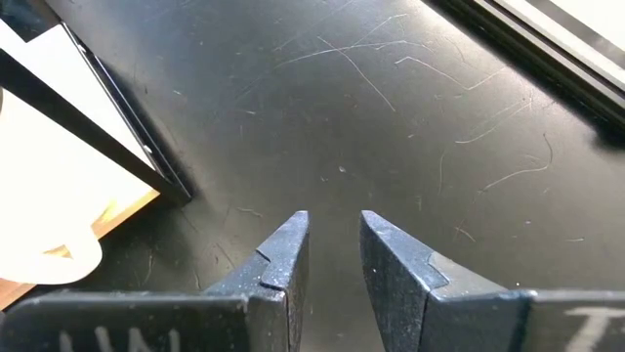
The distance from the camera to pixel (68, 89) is 26.0 centimeters.
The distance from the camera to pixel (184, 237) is 26.4 centimeters.
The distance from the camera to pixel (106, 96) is 25.6 centimeters.
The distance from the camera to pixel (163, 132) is 30.0 centimeters.
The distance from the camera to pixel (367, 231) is 9.6 centimeters.
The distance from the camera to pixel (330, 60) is 30.9 centimeters.
